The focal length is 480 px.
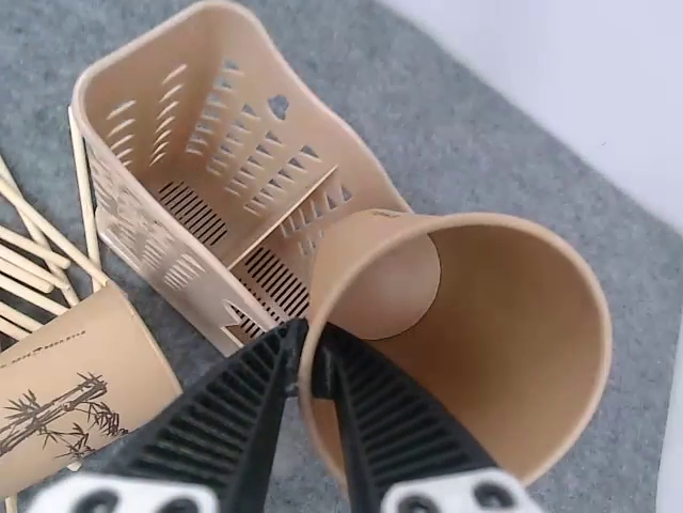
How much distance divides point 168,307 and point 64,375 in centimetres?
9.1

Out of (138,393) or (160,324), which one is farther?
(160,324)

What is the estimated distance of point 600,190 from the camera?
492 mm

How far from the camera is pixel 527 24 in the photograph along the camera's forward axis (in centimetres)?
37.3

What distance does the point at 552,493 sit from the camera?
396 millimetres

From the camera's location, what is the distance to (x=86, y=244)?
28.5 cm

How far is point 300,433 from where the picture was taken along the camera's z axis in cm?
32.0

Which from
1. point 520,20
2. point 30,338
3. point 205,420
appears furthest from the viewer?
point 520,20

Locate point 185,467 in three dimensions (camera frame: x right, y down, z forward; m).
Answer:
(-0.026, 0.036, 0.082)

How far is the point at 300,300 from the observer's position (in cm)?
32.9

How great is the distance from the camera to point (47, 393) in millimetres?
207

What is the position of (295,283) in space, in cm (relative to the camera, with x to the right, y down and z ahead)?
(-2.8, 2.2, 33.0)

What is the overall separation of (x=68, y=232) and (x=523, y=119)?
39.8 centimetres

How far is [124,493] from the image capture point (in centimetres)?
7.4

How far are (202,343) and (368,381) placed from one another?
21.9 cm

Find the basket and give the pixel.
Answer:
[161,119]

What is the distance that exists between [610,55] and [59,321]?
0.407 m

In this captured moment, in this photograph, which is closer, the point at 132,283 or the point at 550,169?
the point at 132,283
